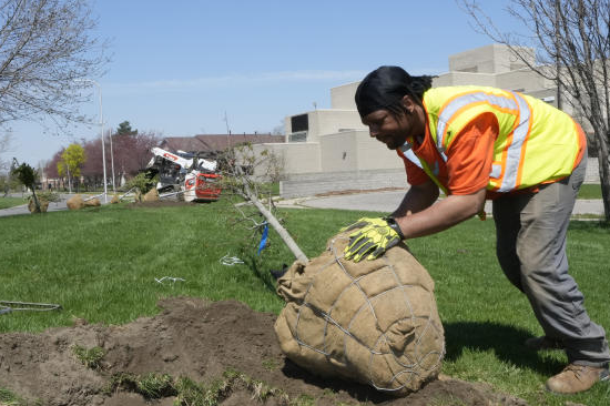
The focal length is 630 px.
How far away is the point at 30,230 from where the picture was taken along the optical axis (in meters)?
13.1

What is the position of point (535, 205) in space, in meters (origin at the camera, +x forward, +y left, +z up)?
(3.63, -1.32, -0.02)

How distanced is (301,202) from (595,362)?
75.9ft

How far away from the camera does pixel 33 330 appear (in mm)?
4739

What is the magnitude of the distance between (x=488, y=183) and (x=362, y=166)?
48942 millimetres

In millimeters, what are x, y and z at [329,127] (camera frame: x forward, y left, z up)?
(59209, -2325, 6926)

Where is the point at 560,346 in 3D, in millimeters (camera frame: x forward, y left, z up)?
(4405, -1819, -1022)

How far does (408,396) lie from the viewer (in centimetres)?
330

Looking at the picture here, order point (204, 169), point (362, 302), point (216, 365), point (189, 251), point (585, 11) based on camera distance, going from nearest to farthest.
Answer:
point (362, 302)
point (216, 365)
point (189, 251)
point (585, 11)
point (204, 169)

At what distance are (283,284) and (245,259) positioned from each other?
427 centimetres

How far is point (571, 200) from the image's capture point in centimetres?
370

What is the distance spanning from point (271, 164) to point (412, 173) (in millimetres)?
3249

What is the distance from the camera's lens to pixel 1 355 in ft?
12.3

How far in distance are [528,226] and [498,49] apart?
56662 mm

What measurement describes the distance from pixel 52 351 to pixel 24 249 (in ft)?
19.2

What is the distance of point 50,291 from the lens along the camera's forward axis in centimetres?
617

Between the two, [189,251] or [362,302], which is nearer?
[362,302]

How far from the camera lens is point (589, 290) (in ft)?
21.5

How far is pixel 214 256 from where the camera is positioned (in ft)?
27.2

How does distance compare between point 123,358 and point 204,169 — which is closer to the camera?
point 123,358

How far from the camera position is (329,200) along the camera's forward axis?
27781 millimetres

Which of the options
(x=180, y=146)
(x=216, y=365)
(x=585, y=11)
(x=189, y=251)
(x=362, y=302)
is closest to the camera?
(x=362, y=302)

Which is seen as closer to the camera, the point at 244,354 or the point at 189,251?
the point at 244,354
